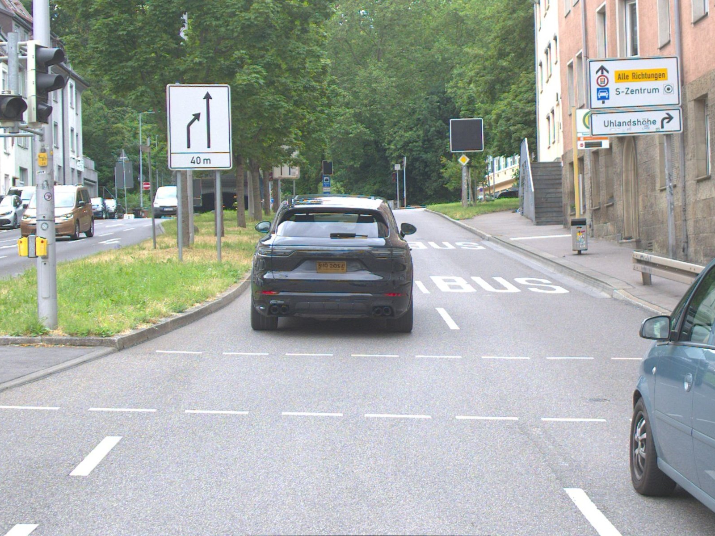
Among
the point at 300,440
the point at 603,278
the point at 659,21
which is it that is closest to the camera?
the point at 300,440

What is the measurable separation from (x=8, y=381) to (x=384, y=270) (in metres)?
5.18

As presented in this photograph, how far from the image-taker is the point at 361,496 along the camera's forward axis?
9099 mm

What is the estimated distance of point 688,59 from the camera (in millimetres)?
29978

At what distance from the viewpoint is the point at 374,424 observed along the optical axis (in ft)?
38.7

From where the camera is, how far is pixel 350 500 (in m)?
8.93

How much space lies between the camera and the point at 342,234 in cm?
1754

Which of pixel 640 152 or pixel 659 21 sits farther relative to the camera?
pixel 640 152

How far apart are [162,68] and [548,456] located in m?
24.9

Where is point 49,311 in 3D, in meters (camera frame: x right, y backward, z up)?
(-3.61, -17.98, -0.52)

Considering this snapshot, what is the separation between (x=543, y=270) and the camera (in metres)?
31.4

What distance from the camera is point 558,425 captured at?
12158mm

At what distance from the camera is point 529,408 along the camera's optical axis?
12.9 m

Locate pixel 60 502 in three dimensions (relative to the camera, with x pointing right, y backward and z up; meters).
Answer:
(-1.67, -8.63, -1.31)

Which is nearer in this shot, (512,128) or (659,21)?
(659,21)

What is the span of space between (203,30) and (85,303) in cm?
1620

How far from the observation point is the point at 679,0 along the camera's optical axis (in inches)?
1287

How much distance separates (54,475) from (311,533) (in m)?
2.23

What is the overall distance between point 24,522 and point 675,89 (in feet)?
78.0

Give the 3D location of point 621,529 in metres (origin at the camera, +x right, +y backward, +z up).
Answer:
(1.45, -8.40, -1.43)

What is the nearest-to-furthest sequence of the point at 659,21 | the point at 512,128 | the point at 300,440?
the point at 300,440
the point at 659,21
the point at 512,128

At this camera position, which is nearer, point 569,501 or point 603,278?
point 569,501

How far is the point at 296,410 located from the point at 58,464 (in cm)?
303
